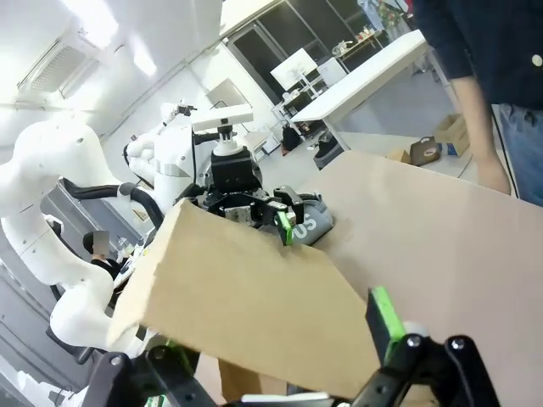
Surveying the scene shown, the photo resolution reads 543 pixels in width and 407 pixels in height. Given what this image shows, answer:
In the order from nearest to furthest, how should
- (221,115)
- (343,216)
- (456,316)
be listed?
(456,316)
(221,115)
(343,216)

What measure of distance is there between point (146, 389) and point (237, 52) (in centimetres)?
620.4

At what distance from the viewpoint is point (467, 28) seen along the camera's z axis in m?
0.287

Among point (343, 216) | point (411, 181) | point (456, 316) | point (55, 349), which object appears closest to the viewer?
point (456, 316)

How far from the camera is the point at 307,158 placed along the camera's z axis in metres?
3.735

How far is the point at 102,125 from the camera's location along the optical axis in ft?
14.934

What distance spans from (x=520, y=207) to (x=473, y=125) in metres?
0.178

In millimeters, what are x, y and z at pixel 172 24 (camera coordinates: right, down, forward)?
(-1254, -2363, 3250)

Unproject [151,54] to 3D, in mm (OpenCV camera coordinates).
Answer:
(-1665, -2159, 3648)

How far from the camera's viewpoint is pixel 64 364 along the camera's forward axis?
8.643 feet

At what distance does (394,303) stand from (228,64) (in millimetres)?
5986

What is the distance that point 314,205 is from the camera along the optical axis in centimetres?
58.7

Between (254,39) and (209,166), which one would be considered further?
(254,39)

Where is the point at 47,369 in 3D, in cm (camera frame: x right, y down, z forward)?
(-245.1, 174.5, 238.0)

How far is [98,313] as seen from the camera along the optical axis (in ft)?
1.950

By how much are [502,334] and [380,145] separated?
2882 mm

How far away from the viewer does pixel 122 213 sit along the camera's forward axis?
17.448ft

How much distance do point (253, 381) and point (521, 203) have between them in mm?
423

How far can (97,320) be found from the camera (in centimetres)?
57.1

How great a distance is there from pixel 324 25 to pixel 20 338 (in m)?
7.110

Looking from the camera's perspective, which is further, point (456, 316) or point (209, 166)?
point (209, 166)

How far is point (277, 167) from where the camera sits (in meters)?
4.397

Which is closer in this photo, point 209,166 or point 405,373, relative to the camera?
point 405,373
